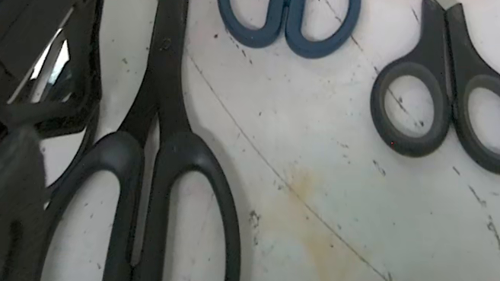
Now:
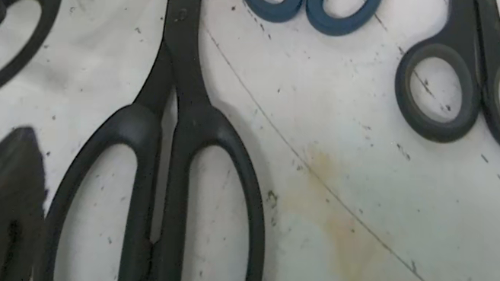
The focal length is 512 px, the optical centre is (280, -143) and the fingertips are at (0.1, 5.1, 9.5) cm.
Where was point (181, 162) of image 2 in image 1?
[162, 188]
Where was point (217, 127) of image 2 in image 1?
[197, 153]
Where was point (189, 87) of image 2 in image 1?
[172, 114]
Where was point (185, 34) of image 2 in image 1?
[169, 63]
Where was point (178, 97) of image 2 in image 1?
[160, 123]
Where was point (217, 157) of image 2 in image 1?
[197, 181]
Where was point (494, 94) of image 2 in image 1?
[464, 108]
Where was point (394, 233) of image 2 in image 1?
[371, 246]
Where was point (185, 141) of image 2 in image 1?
[166, 167]
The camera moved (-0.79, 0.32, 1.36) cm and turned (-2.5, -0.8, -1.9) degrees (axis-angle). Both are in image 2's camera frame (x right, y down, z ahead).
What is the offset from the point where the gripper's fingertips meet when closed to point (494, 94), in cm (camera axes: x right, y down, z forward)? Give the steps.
Same point in image 1: (464, 108)
Lens distortion: small
Without the rotation = (464, 108) rotated by (2.5, 0.8, 1.9) degrees = (460, 88)
Disparity in x = 460 - 494 = -34 px
Pixels from centre = 460 - 280 = 180 px
Depth = (focal length * move right - pixels from centre * move ahead) / disparity = (512 * (-0.79) - 180 * 1.36) / (-34) = (-404.48 - 244.8) / (-34) = -649.28 / (-34) = 19.1 cm
Right of the camera ≈ 8.0 cm
Down from the camera ≈ 8.3 cm
From the fingertips = (right, down, depth) - fingertips = (8.0, 8.3, 19.1) - (0.1, 5.1, 9.5) = (7.9, 3.2, 9.6) cm
Between the fingers? no
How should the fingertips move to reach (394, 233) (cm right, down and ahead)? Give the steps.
Same point in image 1: (371, 246)
Lens distortion: small
Without the rotation = (371, 246) rotated by (2.5, 0.8, 1.9) degrees = (363, 216)
Disparity in x = 363 - 394 = -31 px
Pixels from centre = 363 - 280 = 83 px
Depth = (focal length * move right - pixels from centre * move ahead) / disparity = (512 * (-0.79) - 83 * 1.36) / (-31) = (-404.48 - 112.88) / (-31) = -517.36 / (-31) = 16.7 cm
Right of the camera ≈ 3.7 cm
Down from the camera ≈ 11.5 cm
From the fingertips = (right, down, depth) - fingertips = (3.7, 11.5, 16.7) - (0.1, 5.1, 9.5) = (3.6, 6.4, 7.2) cm
Between the fingers? no
